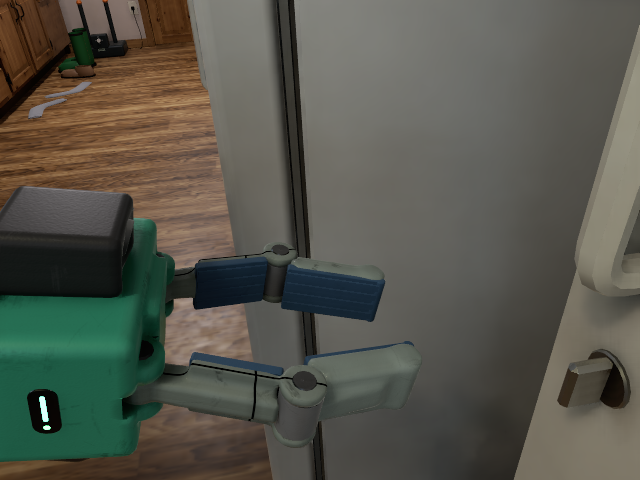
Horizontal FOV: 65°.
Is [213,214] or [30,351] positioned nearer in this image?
[30,351]

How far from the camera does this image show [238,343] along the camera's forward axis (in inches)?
60.14

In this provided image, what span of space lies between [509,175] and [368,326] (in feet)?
0.646

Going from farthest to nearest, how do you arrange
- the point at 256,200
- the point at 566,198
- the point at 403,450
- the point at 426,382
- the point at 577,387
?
the point at 403,450 > the point at 426,382 > the point at 566,198 > the point at 256,200 > the point at 577,387

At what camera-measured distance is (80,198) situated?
0.160 metres

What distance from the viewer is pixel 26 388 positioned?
0.465ft

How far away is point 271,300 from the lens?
0.224 metres

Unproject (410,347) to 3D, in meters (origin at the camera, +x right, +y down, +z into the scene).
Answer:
(0.032, 0.038, 0.181)

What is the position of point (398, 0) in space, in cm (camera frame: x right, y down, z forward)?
(5.4, -16.4, 34.6)

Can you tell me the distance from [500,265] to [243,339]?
3.791 feet

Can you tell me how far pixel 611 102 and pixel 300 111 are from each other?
259mm

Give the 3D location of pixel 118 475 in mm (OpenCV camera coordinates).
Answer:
(-472, 552, 1187)

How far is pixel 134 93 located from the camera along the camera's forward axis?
3.662 m

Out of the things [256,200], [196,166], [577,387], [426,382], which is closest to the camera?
[577,387]

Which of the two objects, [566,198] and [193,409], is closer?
[193,409]

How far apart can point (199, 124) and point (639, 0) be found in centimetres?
292.3

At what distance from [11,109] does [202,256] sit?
2.481 meters

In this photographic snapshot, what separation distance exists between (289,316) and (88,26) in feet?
16.939

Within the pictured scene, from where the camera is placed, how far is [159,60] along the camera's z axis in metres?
4.431

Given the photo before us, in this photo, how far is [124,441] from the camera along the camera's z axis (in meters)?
0.161

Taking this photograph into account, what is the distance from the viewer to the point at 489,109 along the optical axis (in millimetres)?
403

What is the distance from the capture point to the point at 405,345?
7.12 inches

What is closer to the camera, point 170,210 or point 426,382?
point 426,382
